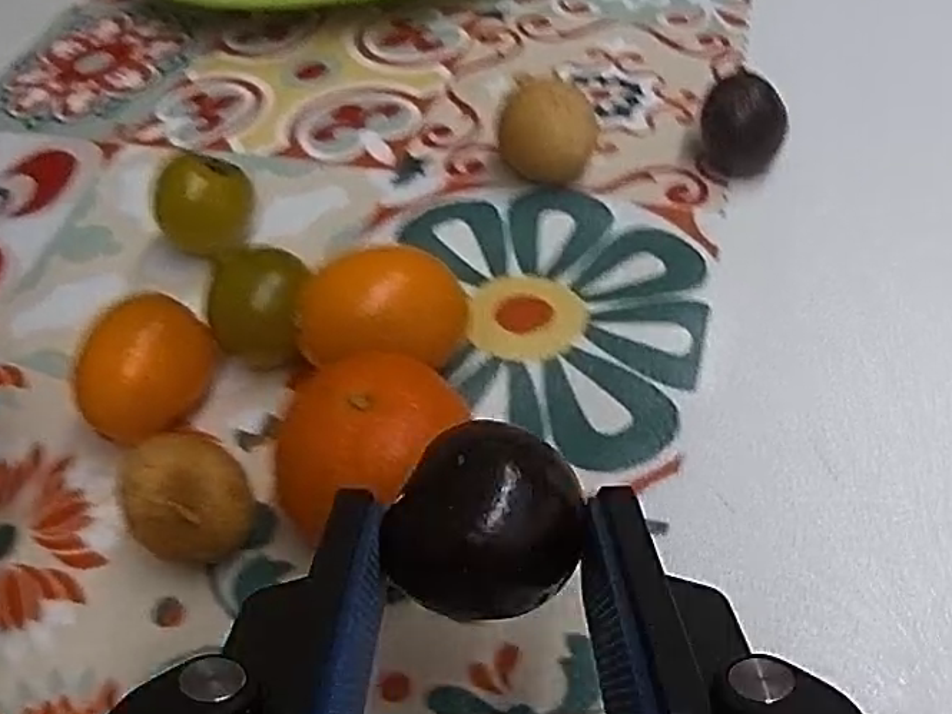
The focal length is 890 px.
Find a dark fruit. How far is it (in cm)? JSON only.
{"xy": [483, 522], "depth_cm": 11.5}
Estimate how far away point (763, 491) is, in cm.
17.4
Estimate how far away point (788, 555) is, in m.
0.163
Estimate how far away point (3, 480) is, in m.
0.190
